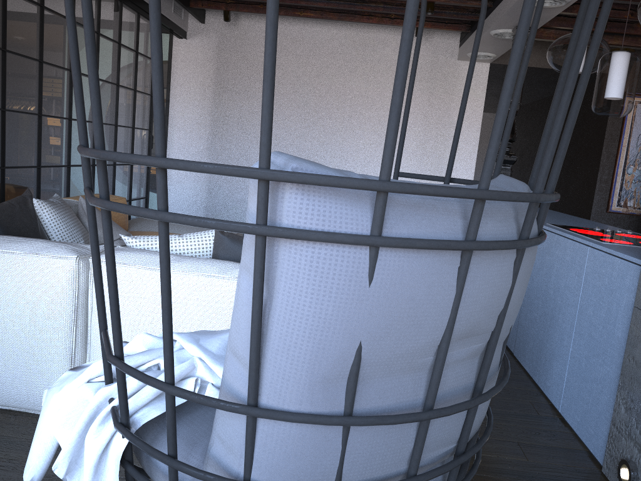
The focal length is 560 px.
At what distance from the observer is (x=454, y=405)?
0.68 metres

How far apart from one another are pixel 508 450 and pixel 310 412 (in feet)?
6.32

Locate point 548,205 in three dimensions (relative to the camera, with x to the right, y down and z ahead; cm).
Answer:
(33, -6, 79)

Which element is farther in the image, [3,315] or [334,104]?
[334,104]

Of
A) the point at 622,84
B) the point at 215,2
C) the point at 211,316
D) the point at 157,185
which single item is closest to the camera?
the point at 157,185

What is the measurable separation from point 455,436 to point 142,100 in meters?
5.78

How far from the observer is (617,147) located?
22.4 ft

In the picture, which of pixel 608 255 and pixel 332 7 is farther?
pixel 332 7

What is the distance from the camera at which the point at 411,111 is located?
6.93 meters

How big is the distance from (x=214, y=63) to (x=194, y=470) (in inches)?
273

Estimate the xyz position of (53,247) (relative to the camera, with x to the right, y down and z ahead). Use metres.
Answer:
(-1.03, 0.01, 2.14)

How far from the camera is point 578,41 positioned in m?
0.65

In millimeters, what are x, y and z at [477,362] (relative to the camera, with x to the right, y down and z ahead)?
(214, 162, 759)

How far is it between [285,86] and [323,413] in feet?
22.1

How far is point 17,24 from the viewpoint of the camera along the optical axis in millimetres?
3660

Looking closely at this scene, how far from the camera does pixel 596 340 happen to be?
2351 mm

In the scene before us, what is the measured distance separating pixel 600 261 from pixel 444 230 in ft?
6.77

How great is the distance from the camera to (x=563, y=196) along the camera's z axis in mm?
7972

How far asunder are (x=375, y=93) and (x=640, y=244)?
15.7 ft

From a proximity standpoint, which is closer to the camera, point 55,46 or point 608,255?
point 608,255

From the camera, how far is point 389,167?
0.55 meters

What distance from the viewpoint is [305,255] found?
58cm

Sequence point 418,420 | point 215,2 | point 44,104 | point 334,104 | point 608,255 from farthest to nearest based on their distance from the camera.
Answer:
point 334,104
point 215,2
point 44,104
point 608,255
point 418,420
